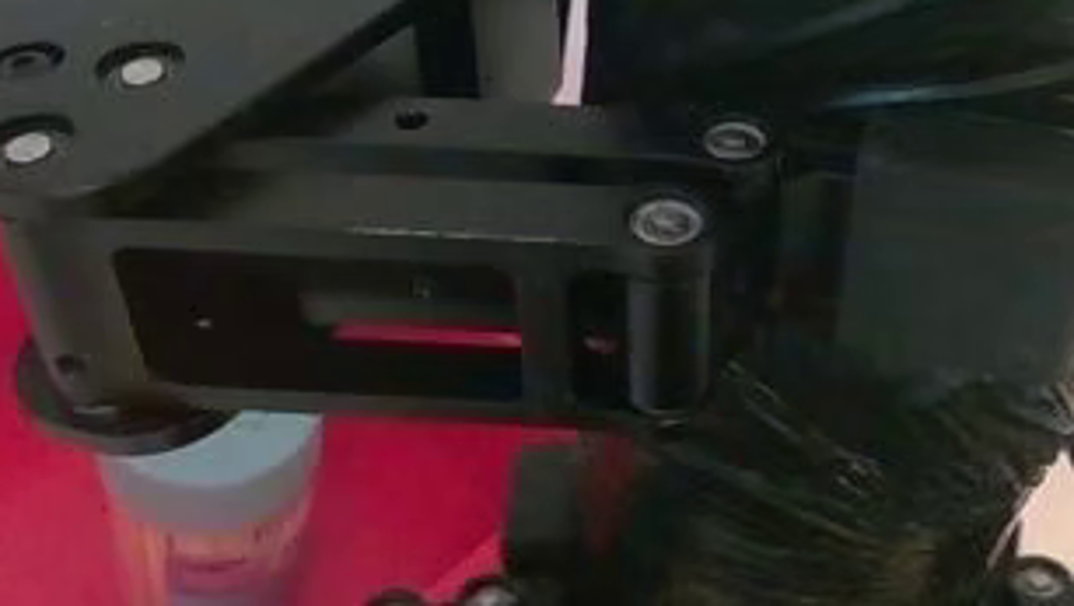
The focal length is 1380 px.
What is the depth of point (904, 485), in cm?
11.9
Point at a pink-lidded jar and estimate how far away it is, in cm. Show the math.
Pixel: (211, 516)
Edge pixels: (118, 552), (304, 519)
Size in the image = sqrt((304 - 118)**2 + (552 - 519)**2) = 189 px
Physical size ~ 4.2 cm
Distance from the camera = focal length * physical size / size in the image = 1380 * 4.2 / 189 = 30.7 cm
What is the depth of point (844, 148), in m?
0.10
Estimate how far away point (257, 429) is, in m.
0.30
